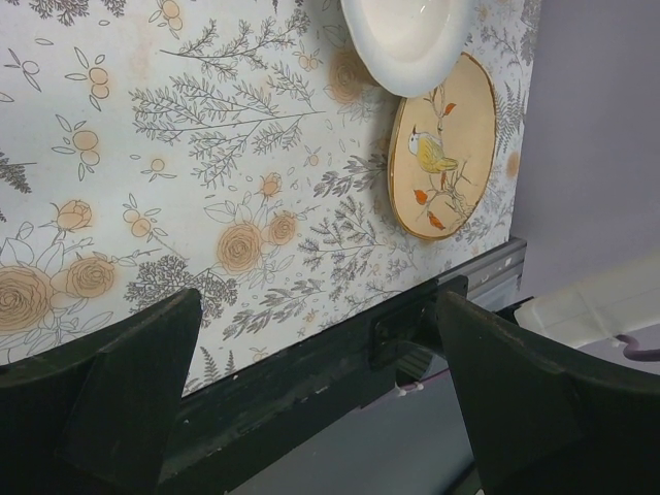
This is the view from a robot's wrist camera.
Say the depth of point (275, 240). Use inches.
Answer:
13.3
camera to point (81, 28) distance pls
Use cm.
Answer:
21.5
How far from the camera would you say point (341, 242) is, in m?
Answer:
0.393
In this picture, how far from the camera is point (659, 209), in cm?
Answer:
54.2
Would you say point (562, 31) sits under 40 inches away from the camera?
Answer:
yes
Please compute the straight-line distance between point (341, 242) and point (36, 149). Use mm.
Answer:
252
